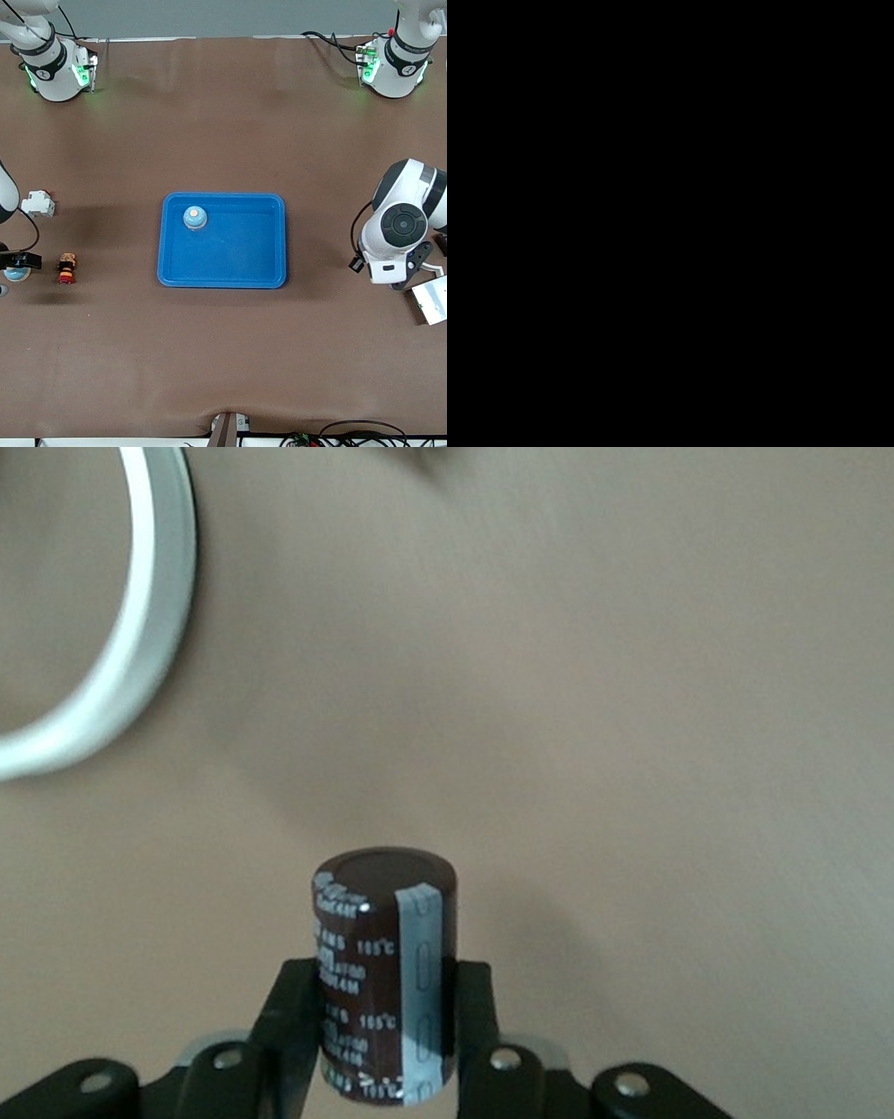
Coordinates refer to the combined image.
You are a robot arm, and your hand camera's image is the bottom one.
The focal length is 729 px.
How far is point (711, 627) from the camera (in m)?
0.210
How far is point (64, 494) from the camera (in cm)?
25.3
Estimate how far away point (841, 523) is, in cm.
19.9
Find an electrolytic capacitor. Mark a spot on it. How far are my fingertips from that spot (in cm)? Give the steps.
Where the fingertips would meet: at (383, 1028), depth: about 16.4 cm
Electrolytic capacitor: at (379, 896), depth: about 14.2 cm
Forward = object depth - fingertip depth = 14.2 - 16.4 = -2.2 cm
Right of the fingertips: about 0.1 cm
Down from the fingertips: about -3.4 cm
Total distance = sqrt(forward^2 + right^2 + down^2) = sqrt((-2.2)^2 + 0.1^2 + (-3.4)^2) = 4.1 cm
